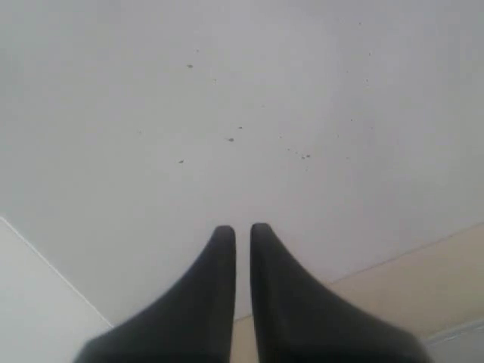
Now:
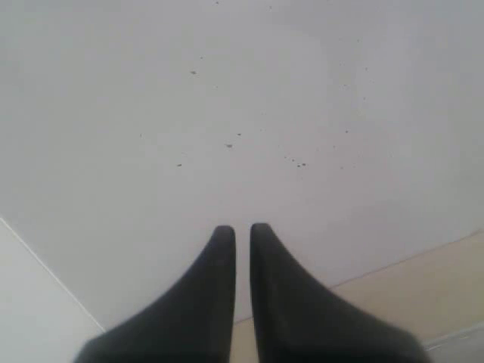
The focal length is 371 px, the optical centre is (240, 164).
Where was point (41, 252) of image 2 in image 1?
[45, 252]
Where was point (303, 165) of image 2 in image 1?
[307, 156]
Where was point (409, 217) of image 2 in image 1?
[416, 208]
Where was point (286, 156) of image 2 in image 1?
[288, 150]
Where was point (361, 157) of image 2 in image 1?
[365, 148]
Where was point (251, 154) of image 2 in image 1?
[252, 148]
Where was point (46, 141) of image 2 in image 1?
[44, 140]
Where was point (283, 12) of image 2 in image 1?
[281, 1]
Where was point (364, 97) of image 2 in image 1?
[367, 87]
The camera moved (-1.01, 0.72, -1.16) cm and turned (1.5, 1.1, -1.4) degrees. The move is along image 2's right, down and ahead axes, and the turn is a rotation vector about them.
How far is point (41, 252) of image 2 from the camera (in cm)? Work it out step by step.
In image 1: (45, 252)
Lens distortion: small
With the camera's turn undone = (45, 252) rotated by (-1.5, -1.1, 1.4) degrees = (32, 258)
Disparity in x = 32 - 41 = -9 px, too small to triangulate
Depth: about 70.3 cm
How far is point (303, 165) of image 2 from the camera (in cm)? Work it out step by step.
In image 1: (307, 156)
Lens distortion: small
With the camera's turn undone = (307, 156) rotated by (-1.5, -1.1, 1.4) degrees = (300, 167)
Disparity in x = 300 - 303 = -3 px, too small to triangulate
Depth: about 67.0 cm
